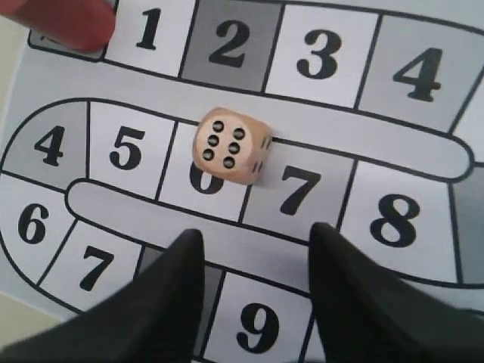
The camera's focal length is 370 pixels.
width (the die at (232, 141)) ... 3 cm
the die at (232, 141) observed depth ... 16 cm
